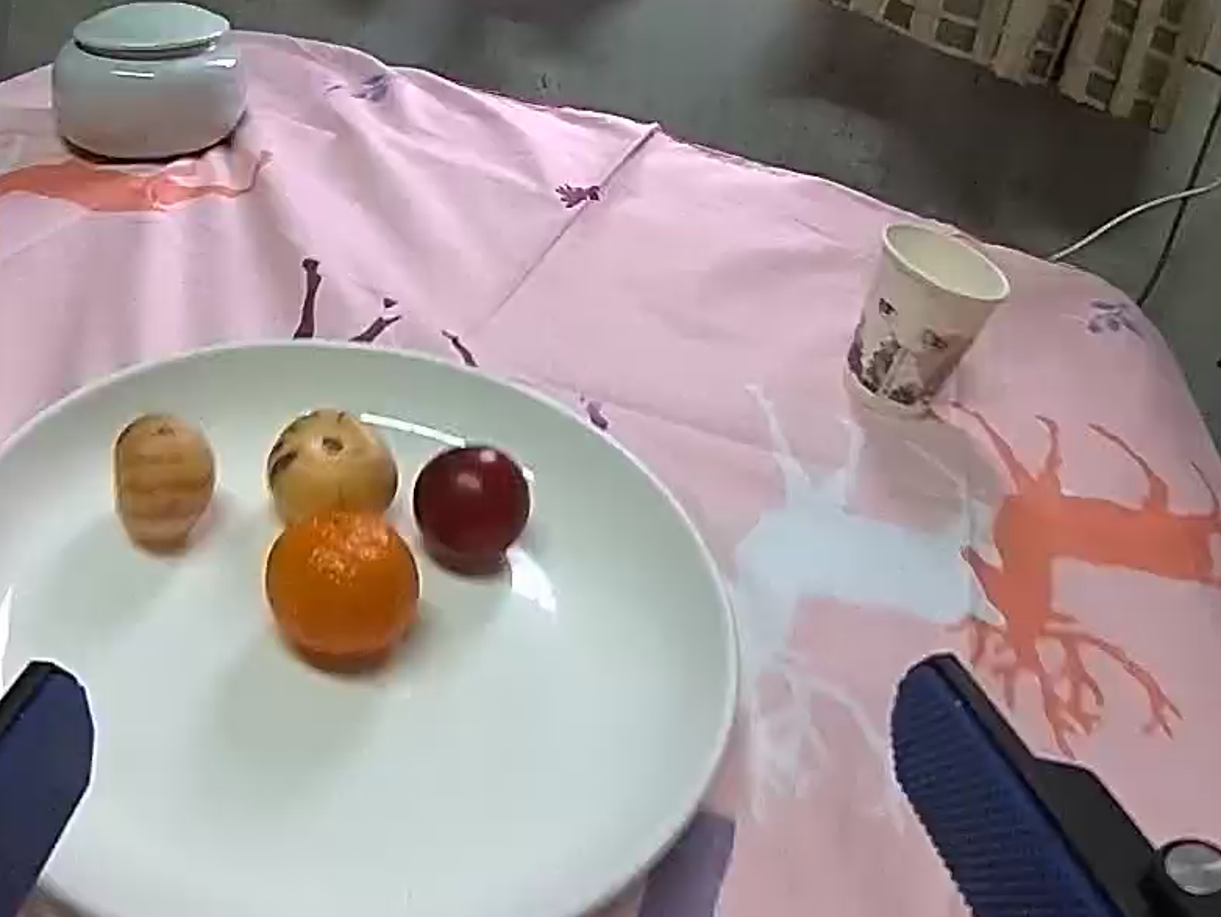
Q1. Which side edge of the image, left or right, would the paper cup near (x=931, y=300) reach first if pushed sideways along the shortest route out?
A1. Right.

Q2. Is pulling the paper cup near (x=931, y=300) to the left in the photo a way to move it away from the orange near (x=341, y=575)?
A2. No.

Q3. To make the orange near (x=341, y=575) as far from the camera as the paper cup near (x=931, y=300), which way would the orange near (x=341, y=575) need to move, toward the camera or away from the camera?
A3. Away from the camera.

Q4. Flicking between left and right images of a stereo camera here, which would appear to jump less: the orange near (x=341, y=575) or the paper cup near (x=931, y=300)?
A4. The paper cup.

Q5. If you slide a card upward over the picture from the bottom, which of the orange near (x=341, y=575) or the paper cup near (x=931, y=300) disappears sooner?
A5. The orange.

